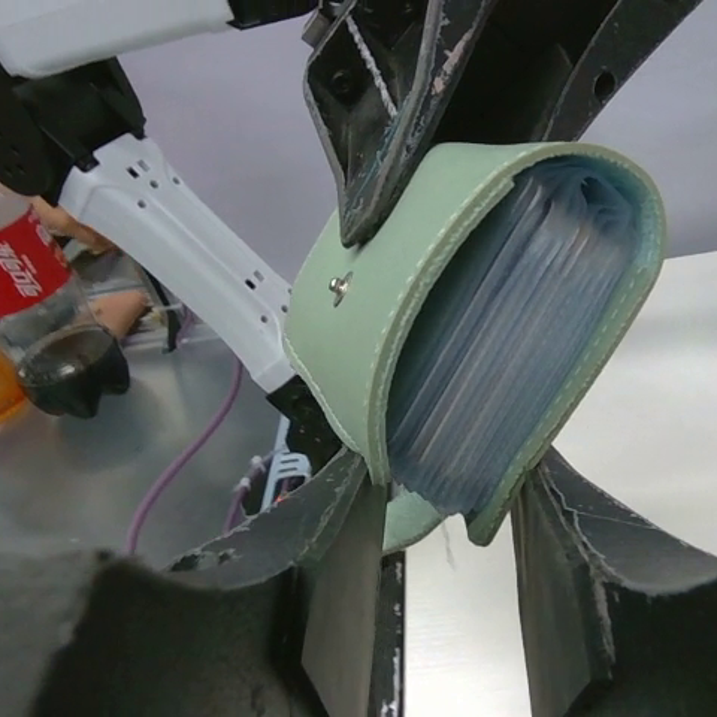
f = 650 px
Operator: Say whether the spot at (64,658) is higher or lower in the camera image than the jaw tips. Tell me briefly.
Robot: The spot at (64,658) is lower in the camera image.
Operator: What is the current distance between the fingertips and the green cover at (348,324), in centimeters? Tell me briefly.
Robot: Looks like 3.8cm.
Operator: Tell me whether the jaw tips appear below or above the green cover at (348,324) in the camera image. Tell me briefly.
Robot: The jaw tips appear below the green cover at (348,324) in the camera image.
